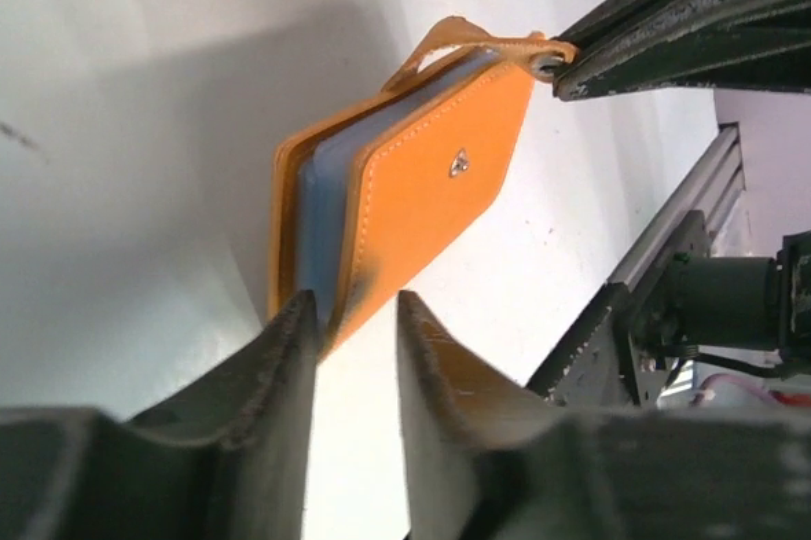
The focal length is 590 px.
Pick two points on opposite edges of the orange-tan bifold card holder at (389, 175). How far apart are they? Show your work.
Physical size ≈ 9.0 cm
Edges: (270, 282), (539, 34)
Apparent size = √((539 − 270)² + (282 − 34)²) = 366 px
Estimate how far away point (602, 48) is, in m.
0.14
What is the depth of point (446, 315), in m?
0.23
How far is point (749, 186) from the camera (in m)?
0.65
